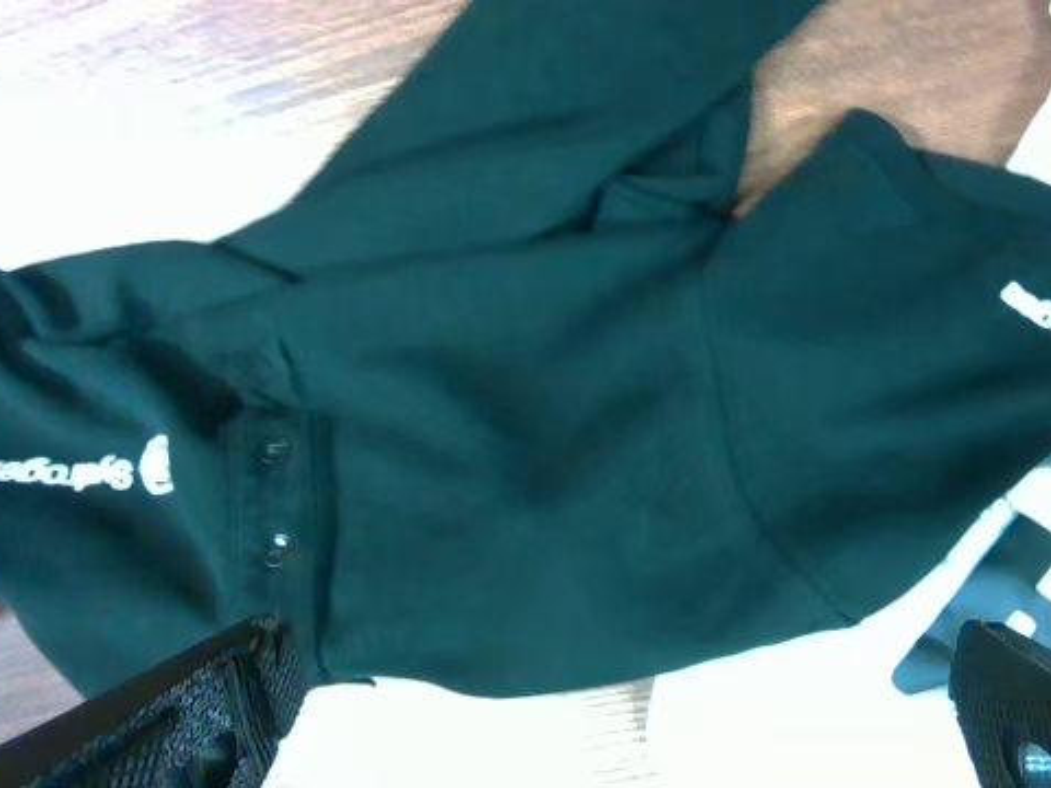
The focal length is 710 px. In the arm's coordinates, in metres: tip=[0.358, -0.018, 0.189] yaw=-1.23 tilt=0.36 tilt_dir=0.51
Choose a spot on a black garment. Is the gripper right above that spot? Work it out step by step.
Black garment: pixel (572, 430)
Spot straight below the gripper: (658, 444)
Error right in the image ~ -0.035 m
Error up in the image ~ 0.005 m
Image right, in the arm's axes = (cos(yaw), sin(yaw)) = (cos(-1.23), sin(-1.23)) = (0.334, -0.942)
Image up, in the arm's axes = (-sin(yaw), cos(yaw)) = (0.942, 0.334)
Move = error right * image right + error up * image up = -0.035 * (0.334, -0.942) + 0.005 * (0.942, 0.334) = (-0.007, 0.035) m
New position = tip + move = (0.358, -0.018) + (-0.007, 0.035) = (0.351, 0.017) m
Length of the move = sqrt((-0.007)**2 + 0.035**2) = 0.036 m
Lined up (within 0.02 m)? 0.036 >= 0.02, so no
